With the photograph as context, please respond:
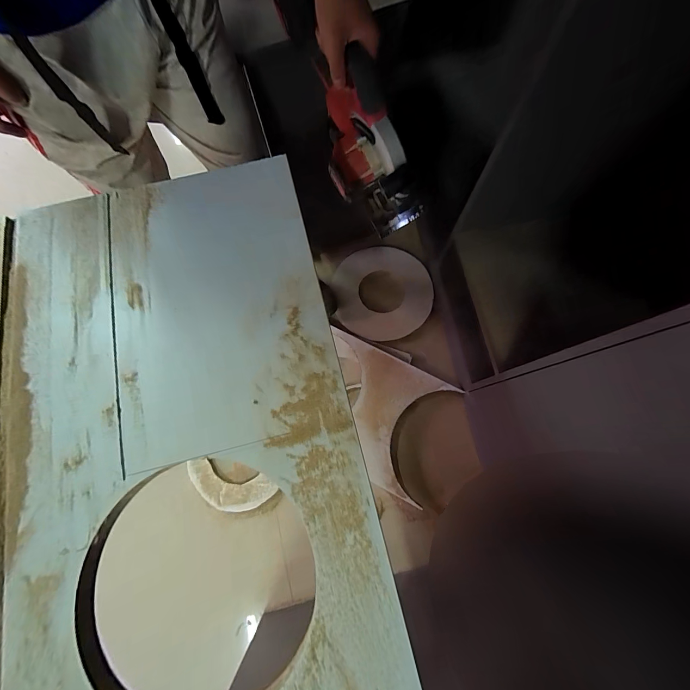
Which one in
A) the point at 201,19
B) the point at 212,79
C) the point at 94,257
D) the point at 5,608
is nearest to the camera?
the point at 5,608

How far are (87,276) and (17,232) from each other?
0.104 metres

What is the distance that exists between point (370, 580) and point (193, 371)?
232mm

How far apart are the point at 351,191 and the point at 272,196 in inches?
8.33

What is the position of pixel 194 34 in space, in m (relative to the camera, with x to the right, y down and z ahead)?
(-0.214, -0.441, 0.435)

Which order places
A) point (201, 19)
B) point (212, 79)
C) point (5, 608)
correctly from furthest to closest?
point (212, 79) → point (201, 19) → point (5, 608)

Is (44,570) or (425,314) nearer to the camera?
(44,570)

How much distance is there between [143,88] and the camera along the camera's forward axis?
44.6 centimetres

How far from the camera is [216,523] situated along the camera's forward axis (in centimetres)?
99.8

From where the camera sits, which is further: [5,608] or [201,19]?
[201,19]

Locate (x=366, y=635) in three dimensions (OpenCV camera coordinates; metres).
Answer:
(0.016, 0.219, 0.231)

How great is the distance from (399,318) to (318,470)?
947 mm

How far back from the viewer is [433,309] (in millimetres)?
1109

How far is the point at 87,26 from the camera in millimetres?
389

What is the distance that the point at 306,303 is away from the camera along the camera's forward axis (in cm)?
30.0

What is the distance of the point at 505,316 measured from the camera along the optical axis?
0.770 meters

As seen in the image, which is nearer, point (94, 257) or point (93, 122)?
point (94, 257)

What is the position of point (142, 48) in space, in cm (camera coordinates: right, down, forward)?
(-27.3, -40.0, 41.4)

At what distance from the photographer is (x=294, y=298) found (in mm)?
302

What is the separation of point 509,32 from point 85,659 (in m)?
1.772

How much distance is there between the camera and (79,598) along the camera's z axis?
0.797ft

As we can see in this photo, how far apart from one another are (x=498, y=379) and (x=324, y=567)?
26.91 inches

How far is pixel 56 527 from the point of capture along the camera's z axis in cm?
25.5
